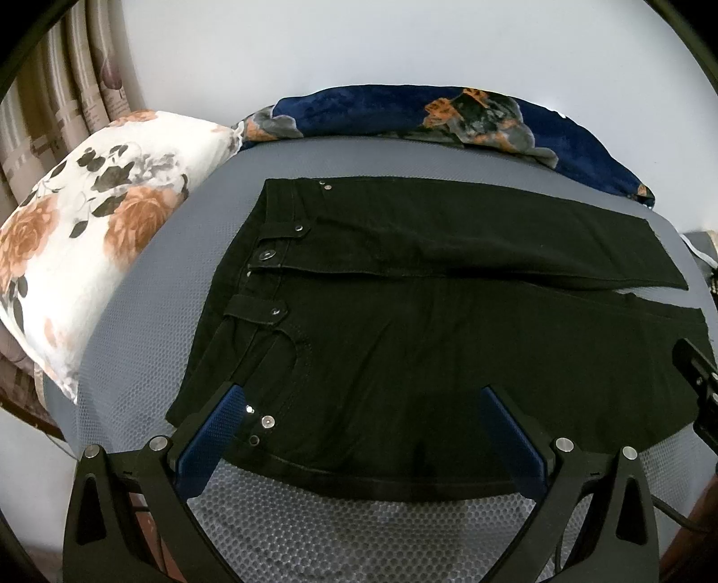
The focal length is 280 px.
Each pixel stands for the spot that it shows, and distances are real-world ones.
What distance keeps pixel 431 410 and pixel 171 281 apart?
1.054 ft

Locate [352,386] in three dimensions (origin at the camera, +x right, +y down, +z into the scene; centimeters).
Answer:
(-0.6, 6.2, 20.0)

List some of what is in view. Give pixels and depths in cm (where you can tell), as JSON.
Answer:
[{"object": "dark blue floral blanket", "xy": [404, 112], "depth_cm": 42.0}, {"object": "floral pillow", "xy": [90, 233]}, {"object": "grey mesh mat", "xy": [313, 538]}]

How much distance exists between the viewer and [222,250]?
309mm

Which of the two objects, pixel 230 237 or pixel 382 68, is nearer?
pixel 230 237

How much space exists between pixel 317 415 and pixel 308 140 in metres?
0.530

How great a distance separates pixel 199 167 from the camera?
0.423 m

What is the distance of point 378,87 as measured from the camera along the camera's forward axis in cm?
41.2

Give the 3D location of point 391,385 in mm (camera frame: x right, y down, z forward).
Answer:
(23, 62, 200)

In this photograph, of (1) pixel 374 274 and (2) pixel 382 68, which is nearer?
(1) pixel 374 274

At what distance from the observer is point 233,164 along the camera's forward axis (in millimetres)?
466

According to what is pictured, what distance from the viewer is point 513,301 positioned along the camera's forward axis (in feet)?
0.783

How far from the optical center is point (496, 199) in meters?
0.343

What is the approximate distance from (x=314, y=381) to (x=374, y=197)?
24.6 centimetres

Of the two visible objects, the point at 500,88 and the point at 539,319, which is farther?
the point at 500,88

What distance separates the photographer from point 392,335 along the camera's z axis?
22.4 cm

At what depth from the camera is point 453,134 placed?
1.430ft

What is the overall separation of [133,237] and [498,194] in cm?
56.7
